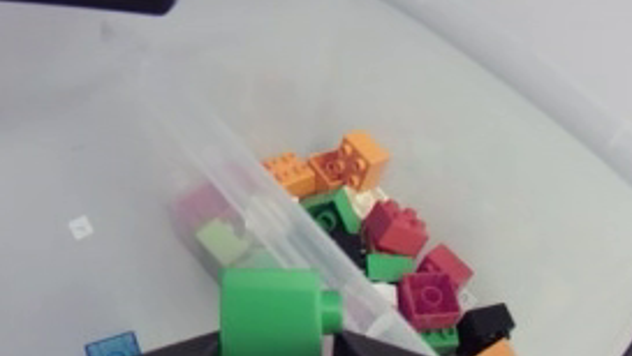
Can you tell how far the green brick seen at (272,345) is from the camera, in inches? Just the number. 3.8
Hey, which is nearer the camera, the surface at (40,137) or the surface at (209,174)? surface at (209,174)
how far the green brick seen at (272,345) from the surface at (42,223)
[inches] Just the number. 12.7
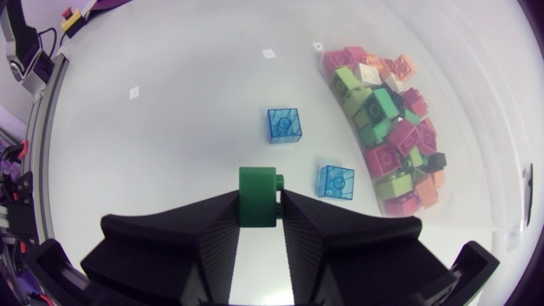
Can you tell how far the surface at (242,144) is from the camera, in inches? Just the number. 8.1
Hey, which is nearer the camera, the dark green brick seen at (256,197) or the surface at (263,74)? dark green brick seen at (256,197)
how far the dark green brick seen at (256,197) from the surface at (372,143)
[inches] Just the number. 5.9
